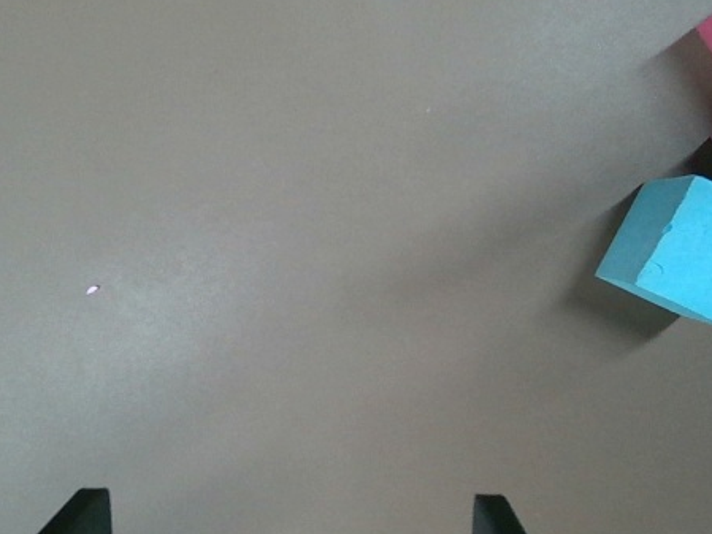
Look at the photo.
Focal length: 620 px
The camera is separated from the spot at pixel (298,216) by 38 centimetres.
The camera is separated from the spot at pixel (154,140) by 37 centimetres.
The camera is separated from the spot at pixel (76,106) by 37 centimetres.
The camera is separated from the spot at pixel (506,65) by 37 centimetres.
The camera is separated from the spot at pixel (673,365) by 38 centimetres.
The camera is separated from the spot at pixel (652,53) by 36 centimetres.
